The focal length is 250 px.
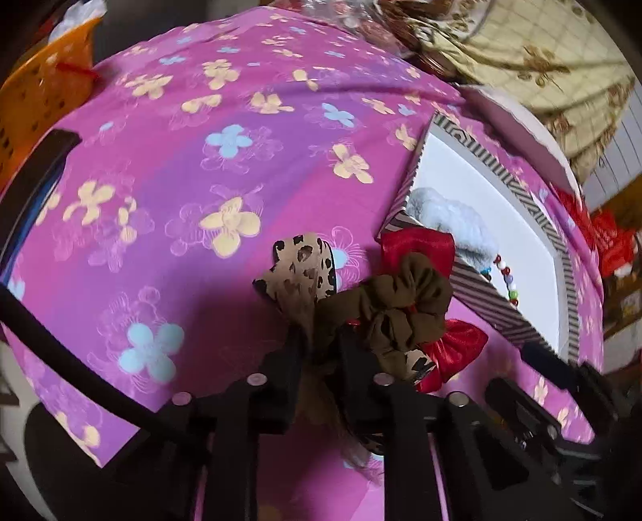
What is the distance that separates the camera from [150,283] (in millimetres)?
118

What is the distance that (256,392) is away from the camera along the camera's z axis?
0.073 meters

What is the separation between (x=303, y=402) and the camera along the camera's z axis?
0.120m

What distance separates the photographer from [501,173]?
26.0 cm

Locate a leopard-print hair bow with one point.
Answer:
(301, 268)

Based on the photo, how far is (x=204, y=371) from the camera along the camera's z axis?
0.366 ft

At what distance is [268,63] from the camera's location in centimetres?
24.9

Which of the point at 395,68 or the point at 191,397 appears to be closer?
the point at 191,397

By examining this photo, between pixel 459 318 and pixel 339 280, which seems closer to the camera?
pixel 339 280

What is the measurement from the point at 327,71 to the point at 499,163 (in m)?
0.261

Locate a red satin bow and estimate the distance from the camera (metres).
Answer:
(453, 348), 0.141 metres

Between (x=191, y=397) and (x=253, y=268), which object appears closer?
(x=191, y=397)

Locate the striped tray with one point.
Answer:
[481,289]

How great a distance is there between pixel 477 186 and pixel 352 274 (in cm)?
23.8

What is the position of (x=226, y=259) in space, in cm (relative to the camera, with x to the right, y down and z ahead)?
(-5.6, -0.6, 13.7)

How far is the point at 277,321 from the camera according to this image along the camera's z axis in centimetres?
13.4

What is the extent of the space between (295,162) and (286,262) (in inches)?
3.71

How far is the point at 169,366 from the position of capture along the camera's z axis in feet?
0.348

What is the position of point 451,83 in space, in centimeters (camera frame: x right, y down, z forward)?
(41.2, -58.9, 53.6)

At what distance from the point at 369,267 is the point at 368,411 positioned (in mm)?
110

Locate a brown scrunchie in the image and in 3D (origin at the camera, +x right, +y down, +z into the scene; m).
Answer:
(401,304), at (0.038, 0.017, 0.112)
